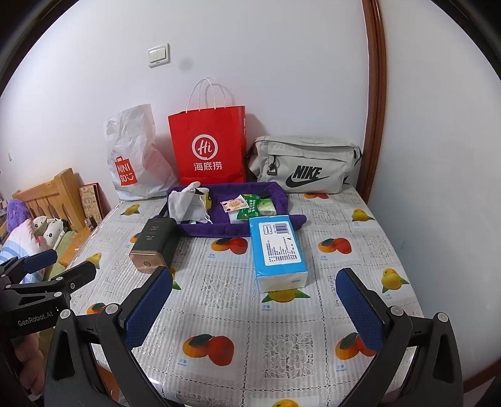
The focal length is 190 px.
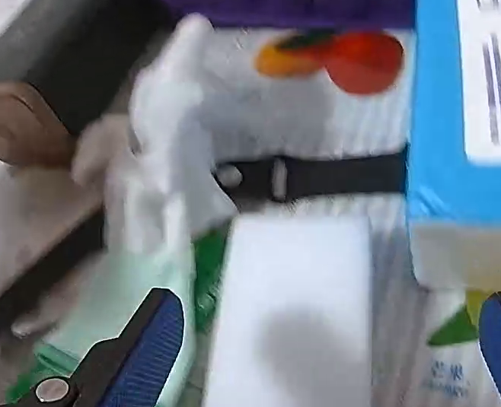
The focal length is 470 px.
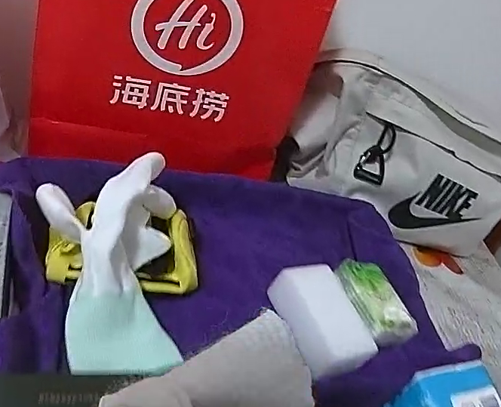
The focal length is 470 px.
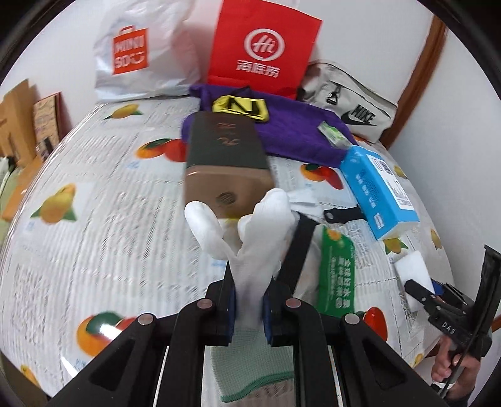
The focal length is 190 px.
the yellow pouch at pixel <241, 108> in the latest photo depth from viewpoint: 332 mm
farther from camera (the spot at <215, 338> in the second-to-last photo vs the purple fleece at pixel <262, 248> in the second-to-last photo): the purple fleece at pixel <262, 248> in the second-to-last photo
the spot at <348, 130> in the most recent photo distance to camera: 381 mm
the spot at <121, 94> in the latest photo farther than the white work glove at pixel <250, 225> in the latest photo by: 186 mm
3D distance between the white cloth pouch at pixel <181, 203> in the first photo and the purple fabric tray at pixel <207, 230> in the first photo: 123 mm
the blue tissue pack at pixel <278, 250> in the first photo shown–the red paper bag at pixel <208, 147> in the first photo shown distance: 400 mm
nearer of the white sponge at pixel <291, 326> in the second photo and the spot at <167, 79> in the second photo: the white sponge at pixel <291, 326> in the second photo
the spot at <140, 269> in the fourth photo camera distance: 148 mm
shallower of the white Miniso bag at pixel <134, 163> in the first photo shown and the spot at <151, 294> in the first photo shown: the spot at <151, 294> in the first photo shown
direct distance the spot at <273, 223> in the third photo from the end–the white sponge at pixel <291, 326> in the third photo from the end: 39 mm
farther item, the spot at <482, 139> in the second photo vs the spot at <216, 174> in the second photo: the spot at <216, 174> in the second photo
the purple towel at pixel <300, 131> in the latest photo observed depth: 365 mm
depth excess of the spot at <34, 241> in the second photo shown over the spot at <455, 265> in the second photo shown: 94 mm
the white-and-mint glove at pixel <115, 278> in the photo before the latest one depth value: 262 mm
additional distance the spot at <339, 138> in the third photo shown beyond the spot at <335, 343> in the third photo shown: 167 mm
